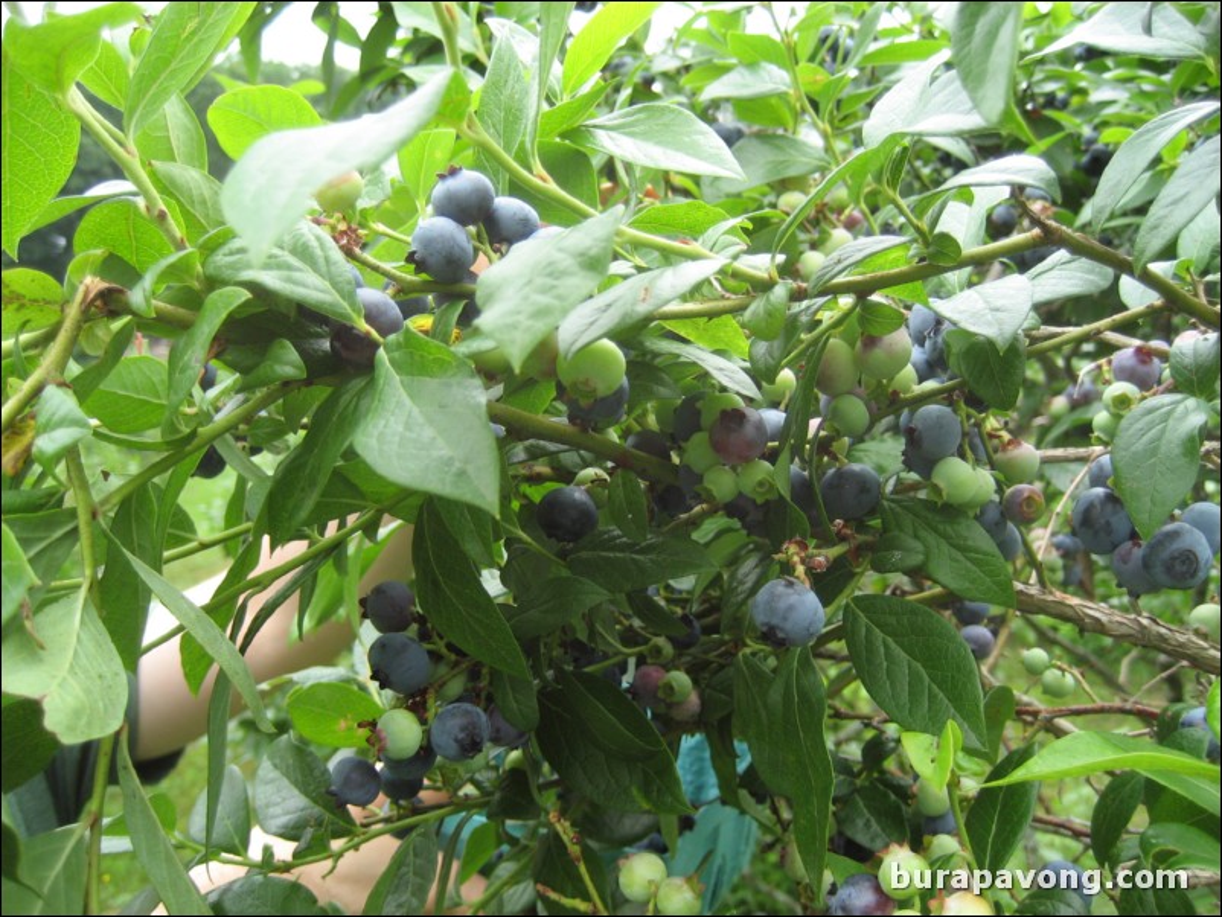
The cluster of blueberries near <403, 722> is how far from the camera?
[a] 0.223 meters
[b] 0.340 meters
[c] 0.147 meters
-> [b] 0.340 meters
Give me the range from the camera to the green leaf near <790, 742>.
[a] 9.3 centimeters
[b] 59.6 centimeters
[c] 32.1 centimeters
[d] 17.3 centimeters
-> [c] 32.1 centimeters
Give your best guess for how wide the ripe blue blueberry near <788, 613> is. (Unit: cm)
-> 1.5 centimeters
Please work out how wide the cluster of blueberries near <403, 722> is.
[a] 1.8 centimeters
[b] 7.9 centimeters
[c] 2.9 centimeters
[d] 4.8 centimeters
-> [d] 4.8 centimeters
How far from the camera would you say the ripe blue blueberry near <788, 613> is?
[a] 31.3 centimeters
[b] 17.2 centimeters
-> [a] 31.3 centimeters
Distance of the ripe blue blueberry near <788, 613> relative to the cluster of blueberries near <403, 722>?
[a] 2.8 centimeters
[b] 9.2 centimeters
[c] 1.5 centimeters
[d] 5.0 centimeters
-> [b] 9.2 centimeters
